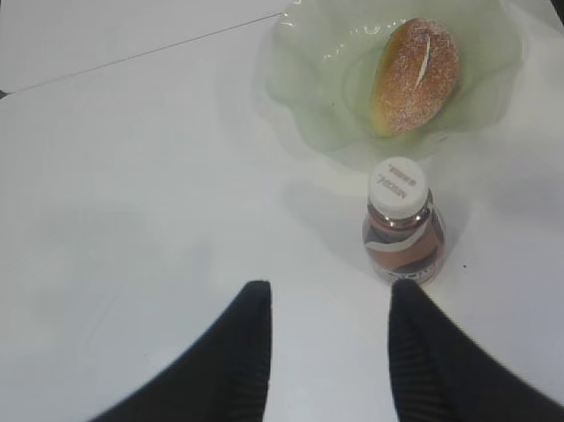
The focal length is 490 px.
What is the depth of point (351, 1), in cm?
48.1
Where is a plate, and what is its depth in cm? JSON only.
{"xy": [331, 33], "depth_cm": 48.6}
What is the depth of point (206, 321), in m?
0.42
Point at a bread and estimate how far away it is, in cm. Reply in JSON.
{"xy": [417, 68], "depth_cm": 40.3}
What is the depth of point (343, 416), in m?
0.37
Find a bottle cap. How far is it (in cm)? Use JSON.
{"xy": [397, 185], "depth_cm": 25.8}
